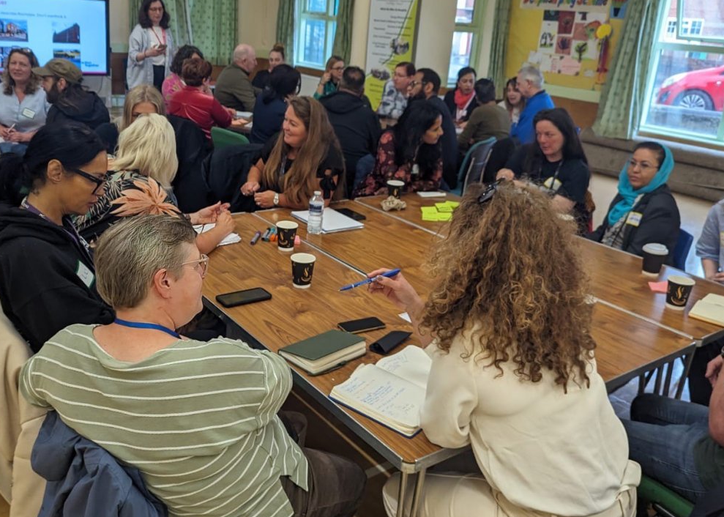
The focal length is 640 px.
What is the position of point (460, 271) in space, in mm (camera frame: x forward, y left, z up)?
(1423, -222, -29)

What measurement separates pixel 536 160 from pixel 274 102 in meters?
1.88

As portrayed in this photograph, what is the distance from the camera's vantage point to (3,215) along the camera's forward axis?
67.6 inches

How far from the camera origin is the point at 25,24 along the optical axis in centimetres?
746

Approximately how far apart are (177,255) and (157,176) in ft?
4.82

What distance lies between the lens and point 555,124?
3.46 m

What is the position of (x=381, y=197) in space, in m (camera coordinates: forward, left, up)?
(3.61, -0.11, 0.35)

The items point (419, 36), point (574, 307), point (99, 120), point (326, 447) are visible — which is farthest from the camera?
point (419, 36)

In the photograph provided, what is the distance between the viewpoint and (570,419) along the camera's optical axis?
4.49 feet

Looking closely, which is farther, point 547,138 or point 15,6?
point 15,6

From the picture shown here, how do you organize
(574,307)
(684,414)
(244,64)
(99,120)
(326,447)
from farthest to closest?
(244,64)
(99,120)
(326,447)
(684,414)
(574,307)

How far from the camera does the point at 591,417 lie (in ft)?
4.58

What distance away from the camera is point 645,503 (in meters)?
1.86

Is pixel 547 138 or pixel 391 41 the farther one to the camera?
pixel 391 41

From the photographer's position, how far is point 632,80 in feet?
23.0

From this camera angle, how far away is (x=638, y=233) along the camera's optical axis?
9.66ft

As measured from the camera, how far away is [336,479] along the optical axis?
159cm

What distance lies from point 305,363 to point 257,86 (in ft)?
19.7

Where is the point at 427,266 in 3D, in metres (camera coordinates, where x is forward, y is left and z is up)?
(1.54, -0.16, -0.02)

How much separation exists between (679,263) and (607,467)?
1829 millimetres

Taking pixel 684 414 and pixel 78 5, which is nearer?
pixel 684 414

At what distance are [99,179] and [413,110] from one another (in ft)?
7.58

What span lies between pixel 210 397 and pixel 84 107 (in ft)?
11.9
